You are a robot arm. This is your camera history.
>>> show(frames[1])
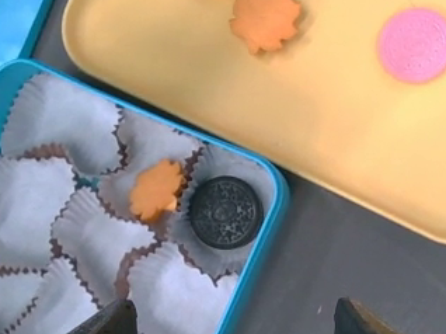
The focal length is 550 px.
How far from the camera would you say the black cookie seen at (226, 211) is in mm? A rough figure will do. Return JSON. {"result_mm": 335}
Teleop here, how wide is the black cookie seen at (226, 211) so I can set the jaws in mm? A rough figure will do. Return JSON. {"result_mm": 44}
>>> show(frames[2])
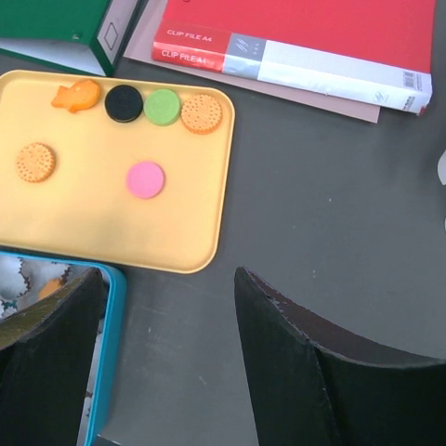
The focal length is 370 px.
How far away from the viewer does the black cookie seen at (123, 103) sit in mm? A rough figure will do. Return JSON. {"result_mm": 439}
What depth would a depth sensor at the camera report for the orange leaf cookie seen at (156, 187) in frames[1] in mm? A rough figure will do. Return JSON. {"result_mm": 335}
